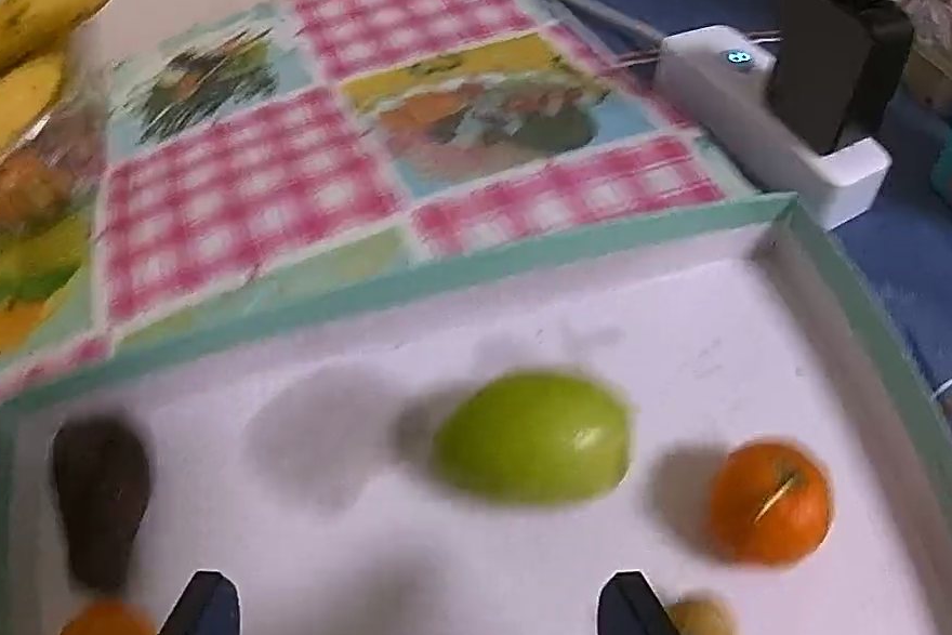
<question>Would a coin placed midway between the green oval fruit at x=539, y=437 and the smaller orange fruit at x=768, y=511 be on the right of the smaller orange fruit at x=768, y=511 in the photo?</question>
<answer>no</answer>
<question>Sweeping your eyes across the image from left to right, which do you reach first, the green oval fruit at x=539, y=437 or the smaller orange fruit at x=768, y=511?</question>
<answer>the green oval fruit</answer>
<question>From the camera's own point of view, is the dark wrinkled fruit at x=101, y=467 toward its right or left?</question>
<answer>left</answer>
